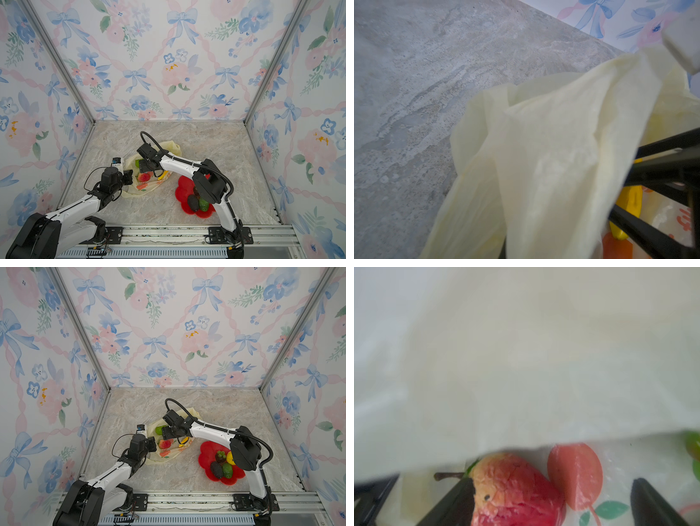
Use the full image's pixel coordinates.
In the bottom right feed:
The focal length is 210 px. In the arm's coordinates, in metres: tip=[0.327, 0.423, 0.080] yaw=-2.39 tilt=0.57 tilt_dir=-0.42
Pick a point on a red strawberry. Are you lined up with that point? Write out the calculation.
Red strawberry: at (514, 500)
Where the gripper would land: (576, 449)
Error right in the image ≈ -0.032 m
Error up in the image ≈ -0.021 m
Image right, in the arm's axes = (cos(yaw), sin(yaw)) = (cos(-2.39), sin(-2.39)) = (-0.731, -0.683)
Image up, in the arm's axes = (-sin(yaw), cos(yaw)) = (0.683, -0.731)
Move = error right × image right + error up × image up = -0.032 × (-0.731, -0.683) + (-0.021) × (0.683, -0.731) = (0.009, 0.037) m
Goal = tip + move = (0.327, 0.423) + (0.009, 0.037) = (0.336, 0.460) m
Distance to move = √(0.009² + 0.037²) = 0.038 m
Lined up (within 0.02 m)? 0.038 ≥ 0.02, so no
